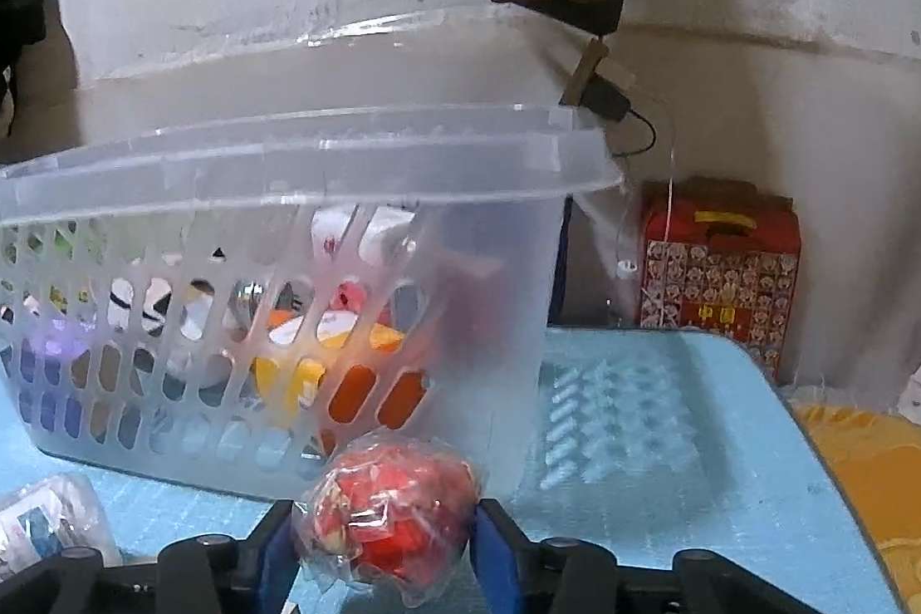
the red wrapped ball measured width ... 0.035 m
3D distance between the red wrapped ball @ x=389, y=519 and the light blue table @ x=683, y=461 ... 0.158 m
